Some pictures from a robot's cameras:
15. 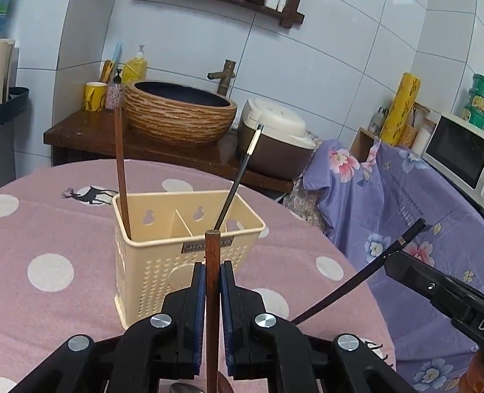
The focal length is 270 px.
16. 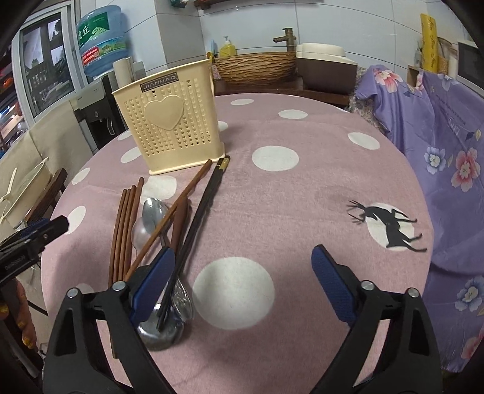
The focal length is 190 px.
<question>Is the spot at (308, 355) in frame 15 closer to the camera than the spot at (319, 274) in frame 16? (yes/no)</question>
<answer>Yes.</answer>
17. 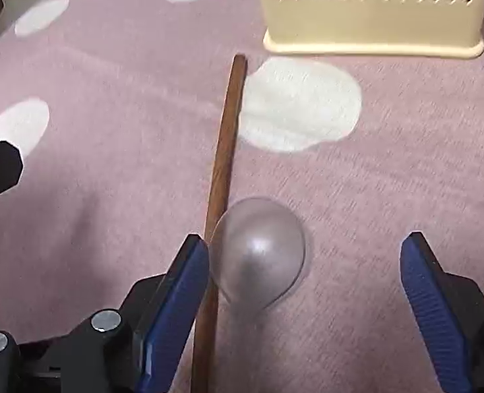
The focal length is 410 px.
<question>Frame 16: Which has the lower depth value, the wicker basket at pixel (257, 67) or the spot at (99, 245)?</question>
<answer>The spot at (99, 245).</answer>
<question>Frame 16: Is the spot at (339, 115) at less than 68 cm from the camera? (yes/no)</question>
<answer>Yes.</answer>
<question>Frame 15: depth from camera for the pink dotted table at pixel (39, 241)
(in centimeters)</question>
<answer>31.2 cm.</answer>
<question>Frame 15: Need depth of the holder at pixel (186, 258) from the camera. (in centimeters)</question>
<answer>22.9 cm.</answer>
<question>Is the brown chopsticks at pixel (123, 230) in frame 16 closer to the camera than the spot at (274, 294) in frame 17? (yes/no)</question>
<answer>No.</answer>
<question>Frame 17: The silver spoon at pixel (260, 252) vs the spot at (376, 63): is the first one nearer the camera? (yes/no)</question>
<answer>Yes.</answer>
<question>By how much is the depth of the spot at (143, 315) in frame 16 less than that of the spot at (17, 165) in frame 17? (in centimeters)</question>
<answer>8.7 cm.</answer>
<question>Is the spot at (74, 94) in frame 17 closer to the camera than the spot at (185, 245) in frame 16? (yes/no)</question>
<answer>No.</answer>
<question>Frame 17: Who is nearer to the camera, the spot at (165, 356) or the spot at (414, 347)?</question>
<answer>The spot at (165, 356).</answer>
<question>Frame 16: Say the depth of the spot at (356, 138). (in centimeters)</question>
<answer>29.6 cm.</answer>
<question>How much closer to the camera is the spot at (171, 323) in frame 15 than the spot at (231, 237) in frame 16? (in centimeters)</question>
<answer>11.1 cm.</answer>
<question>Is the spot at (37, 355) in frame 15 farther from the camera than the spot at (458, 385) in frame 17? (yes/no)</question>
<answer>Yes.</answer>
